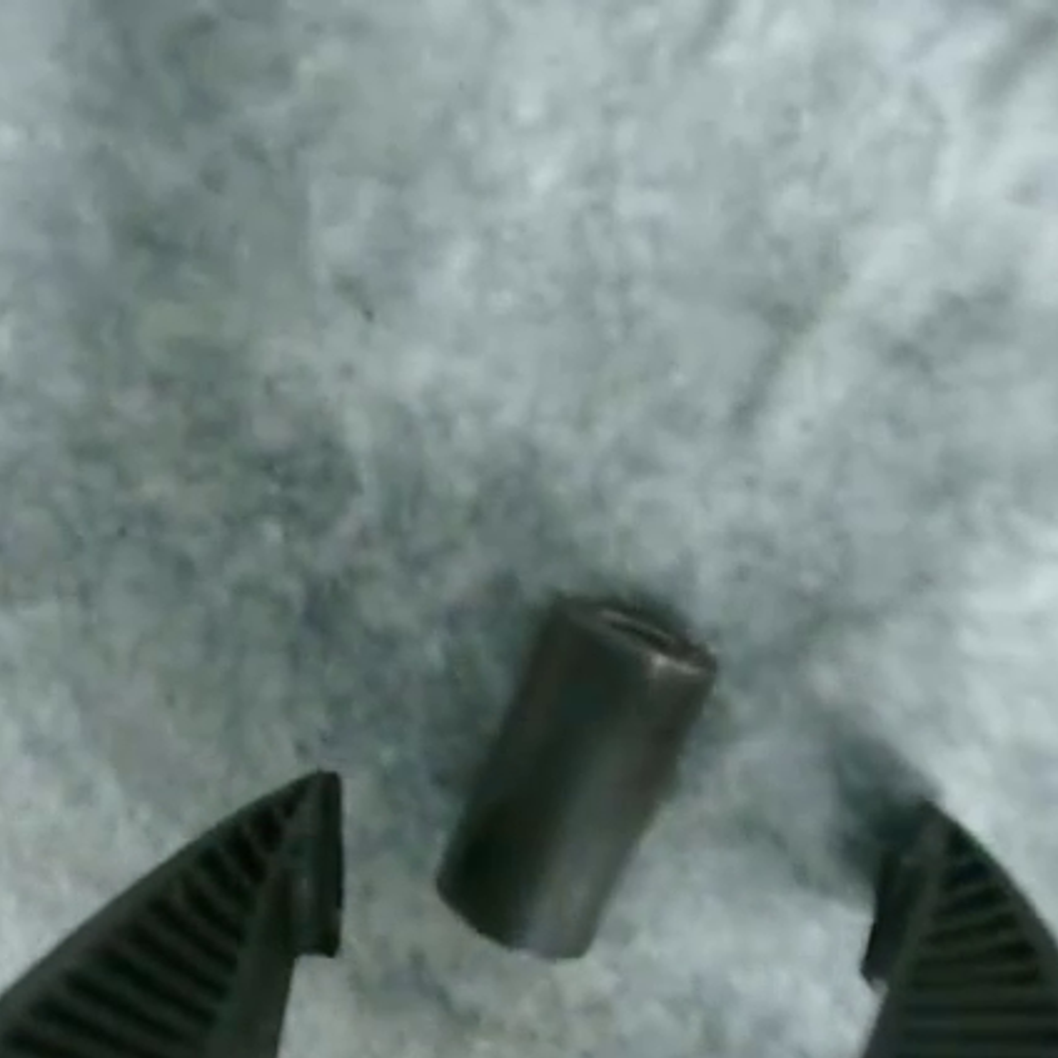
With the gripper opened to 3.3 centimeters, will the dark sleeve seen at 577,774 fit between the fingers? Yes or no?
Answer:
Yes.
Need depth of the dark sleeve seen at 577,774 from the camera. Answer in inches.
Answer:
4 inches or so.
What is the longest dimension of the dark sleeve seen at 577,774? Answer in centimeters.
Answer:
It comes to about 4 centimeters.
